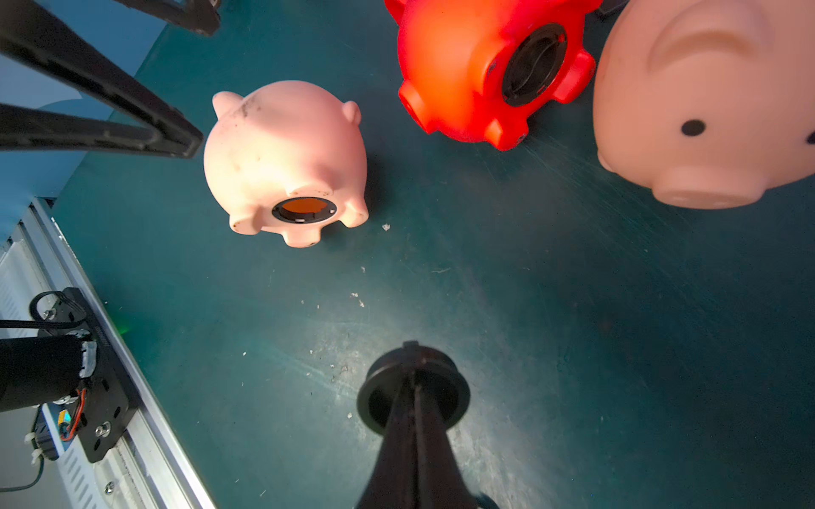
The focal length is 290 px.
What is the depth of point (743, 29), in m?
0.101
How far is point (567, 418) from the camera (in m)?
0.179
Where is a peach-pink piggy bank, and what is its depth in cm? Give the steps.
Pixel: (284, 151)
Opposite edges: (205, 174), (365, 155)
Size in the image = √((365 − 205)² + (174 − 155)²) = 161 px
True size ≈ 11.0 cm
Distance = focal length × true size ÷ size in the image = 290 × 11.0 ÷ 161 = 19.8 cm
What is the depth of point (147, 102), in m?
0.105
